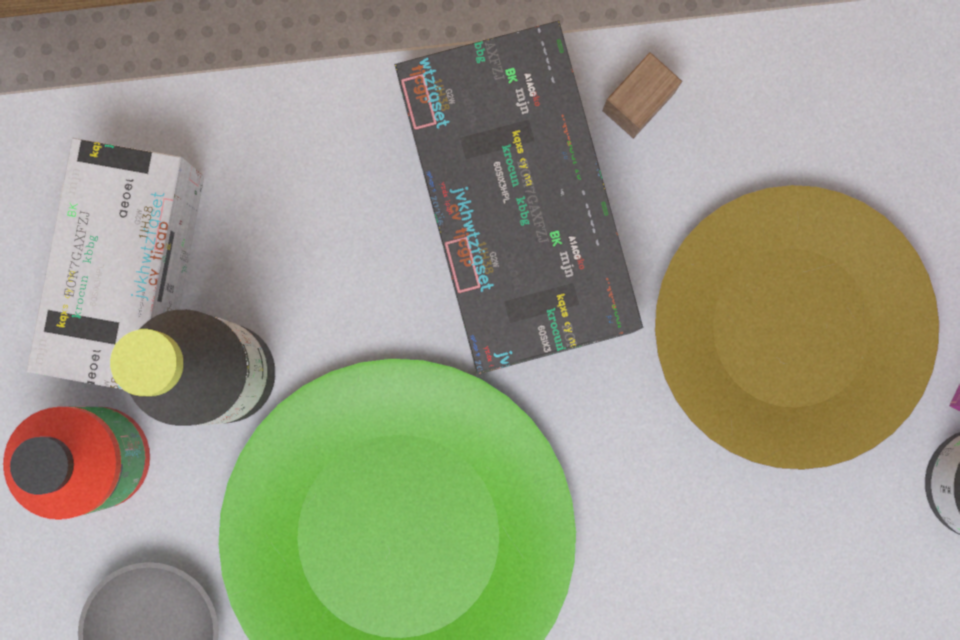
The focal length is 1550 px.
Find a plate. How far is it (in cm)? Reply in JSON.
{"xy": [797, 327], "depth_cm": 93.1}
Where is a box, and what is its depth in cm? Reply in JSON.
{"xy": [112, 255], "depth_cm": 86.2}
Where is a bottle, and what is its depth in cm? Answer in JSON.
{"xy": [75, 461], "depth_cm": 81.9}
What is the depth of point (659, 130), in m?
0.942
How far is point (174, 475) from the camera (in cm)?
93.0
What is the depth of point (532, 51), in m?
0.876
